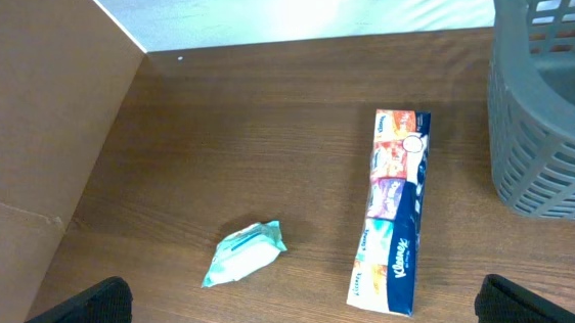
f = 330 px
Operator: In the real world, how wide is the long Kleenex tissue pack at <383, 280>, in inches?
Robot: About 2.6 in across.
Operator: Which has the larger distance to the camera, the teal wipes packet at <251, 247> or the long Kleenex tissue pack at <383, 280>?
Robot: The teal wipes packet is further.
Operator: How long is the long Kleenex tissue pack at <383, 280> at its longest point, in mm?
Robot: 262 mm, roughly.
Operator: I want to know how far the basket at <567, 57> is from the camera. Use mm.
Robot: Roughly 443 mm from the viewpoint.
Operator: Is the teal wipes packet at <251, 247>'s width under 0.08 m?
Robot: yes
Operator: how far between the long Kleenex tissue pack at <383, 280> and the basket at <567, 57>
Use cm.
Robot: That's roughly 38.9 cm.
